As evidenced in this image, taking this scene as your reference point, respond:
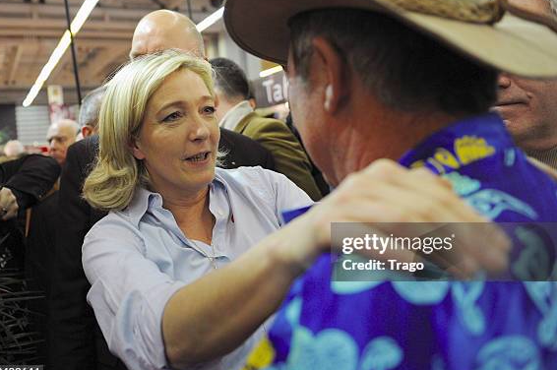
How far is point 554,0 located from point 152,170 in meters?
0.99

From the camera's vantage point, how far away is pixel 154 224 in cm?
104

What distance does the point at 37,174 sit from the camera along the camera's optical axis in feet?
5.92

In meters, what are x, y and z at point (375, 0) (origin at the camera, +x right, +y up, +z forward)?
(0.09, 0.17, 0.52)

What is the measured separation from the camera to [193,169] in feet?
3.60

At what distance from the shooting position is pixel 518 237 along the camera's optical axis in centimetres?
54

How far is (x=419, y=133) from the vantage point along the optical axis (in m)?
0.58

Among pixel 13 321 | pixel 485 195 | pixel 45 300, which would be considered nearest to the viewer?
pixel 485 195

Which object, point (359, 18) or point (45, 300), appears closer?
point (359, 18)

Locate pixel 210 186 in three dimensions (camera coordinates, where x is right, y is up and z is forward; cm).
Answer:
(-14, 0, 116)

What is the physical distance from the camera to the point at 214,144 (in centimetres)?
114

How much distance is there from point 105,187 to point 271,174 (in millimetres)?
341

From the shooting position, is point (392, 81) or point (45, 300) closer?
point (392, 81)

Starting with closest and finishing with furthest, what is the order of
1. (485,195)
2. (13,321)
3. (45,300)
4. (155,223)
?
(485,195), (155,223), (13,321), (45,300)

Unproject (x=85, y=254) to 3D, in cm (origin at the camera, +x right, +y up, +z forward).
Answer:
(-34, -12, 99)

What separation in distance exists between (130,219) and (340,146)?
531mm

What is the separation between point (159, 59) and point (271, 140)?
2.68 ft

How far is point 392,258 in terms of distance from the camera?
0.54 m

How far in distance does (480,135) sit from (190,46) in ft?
4.23

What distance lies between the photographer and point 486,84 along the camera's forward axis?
60 centimetres

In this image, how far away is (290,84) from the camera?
0.66 meters

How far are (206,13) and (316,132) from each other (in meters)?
3.73

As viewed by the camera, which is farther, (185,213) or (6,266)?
(6,266)
